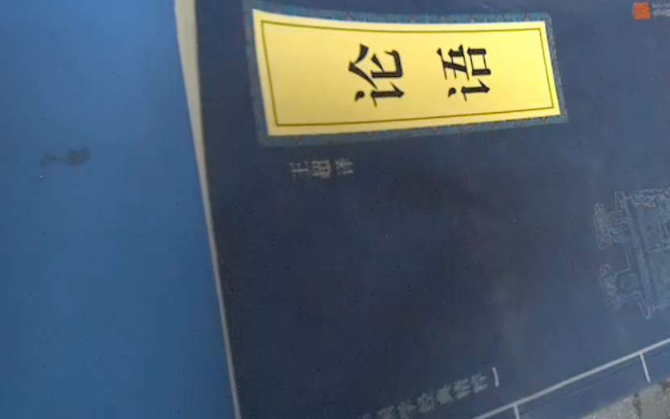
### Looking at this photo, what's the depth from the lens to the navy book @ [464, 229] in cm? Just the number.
15.4

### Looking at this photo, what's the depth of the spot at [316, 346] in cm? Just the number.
13.7

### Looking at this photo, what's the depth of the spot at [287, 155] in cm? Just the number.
14.8

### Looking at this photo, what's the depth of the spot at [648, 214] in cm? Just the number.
16.6

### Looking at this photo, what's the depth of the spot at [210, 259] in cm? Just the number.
15.6

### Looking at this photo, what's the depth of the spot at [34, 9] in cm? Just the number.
16.9

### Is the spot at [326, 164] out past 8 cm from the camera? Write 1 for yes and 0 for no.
1

